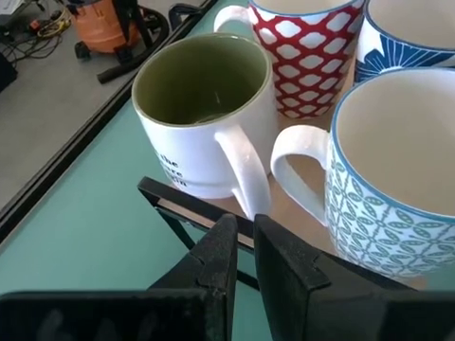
Measured sideways from the fingers, the position of the blue-patterned mug near x=415, y=154 is 10 cm right.
In this camera frame, the fingers aim at the patterned mug near x=305, y=29 once they move up.
The side-to-side move that centers the gripper on the patterned mug near x=305, y=29 is 5 cm right.
The approach-axis offset between the TCP and the blue-patterned mug near x=415, y=154 is 6 cm.
